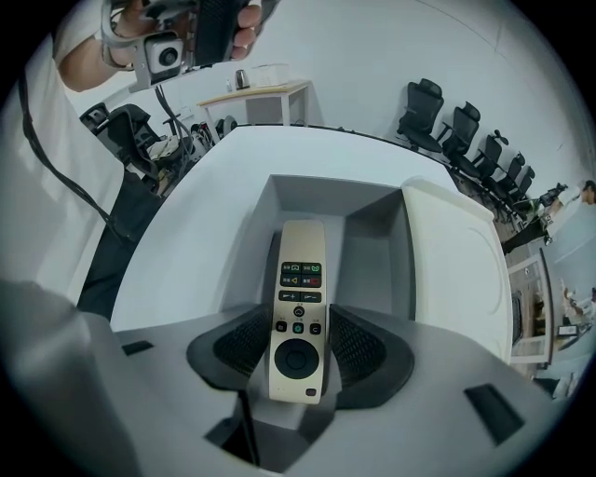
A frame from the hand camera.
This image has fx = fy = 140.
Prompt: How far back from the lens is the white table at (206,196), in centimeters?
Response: 20.1 cm

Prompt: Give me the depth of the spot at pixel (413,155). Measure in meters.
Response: 0.253 m

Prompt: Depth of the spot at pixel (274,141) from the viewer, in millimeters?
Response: 268 mm

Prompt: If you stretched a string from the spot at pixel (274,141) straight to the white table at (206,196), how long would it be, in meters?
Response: 0.187 m

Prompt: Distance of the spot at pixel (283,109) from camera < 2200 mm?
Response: yes

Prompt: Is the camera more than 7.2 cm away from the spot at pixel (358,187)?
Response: yes

